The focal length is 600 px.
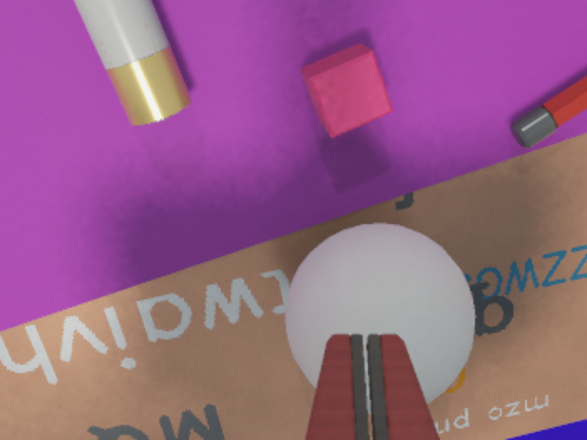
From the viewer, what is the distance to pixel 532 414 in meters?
0.249

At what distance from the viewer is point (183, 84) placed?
6.47 inches

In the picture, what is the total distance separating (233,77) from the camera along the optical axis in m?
0.177

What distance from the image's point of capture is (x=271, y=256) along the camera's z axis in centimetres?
20.3

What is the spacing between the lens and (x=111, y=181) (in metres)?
0.184

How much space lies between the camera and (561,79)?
0.191m

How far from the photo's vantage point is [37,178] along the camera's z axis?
181 millimetres
